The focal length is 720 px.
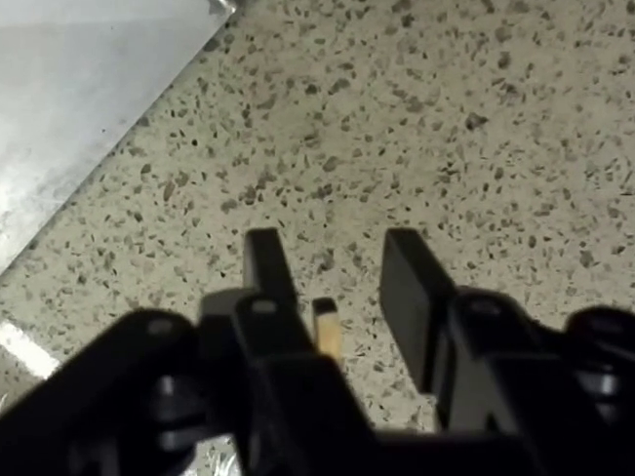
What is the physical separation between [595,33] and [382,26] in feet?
0.282

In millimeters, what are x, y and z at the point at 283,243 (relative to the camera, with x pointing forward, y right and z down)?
(283, -14, 2)

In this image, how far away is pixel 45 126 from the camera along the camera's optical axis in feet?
1.320

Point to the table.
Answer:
(508,104)

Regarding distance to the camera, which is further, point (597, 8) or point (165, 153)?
point (597, 8)

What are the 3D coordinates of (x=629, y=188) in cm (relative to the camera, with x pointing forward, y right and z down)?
(31.2, 12.4, -2.0)

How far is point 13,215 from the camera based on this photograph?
15.86 inches

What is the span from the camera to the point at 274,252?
0.154 meters

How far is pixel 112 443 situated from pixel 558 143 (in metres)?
0.248

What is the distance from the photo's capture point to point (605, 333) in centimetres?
12.7

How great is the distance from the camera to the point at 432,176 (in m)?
0.293

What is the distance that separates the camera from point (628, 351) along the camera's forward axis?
123 millimetres

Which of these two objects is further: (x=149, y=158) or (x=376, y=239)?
(x=376, y=239)

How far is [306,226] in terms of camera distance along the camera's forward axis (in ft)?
0.932

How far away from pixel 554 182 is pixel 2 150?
0.295 meters

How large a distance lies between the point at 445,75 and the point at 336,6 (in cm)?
5.1

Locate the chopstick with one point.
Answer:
[327,334]

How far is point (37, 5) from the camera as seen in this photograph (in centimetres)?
39.3

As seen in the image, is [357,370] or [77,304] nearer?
[77,304]
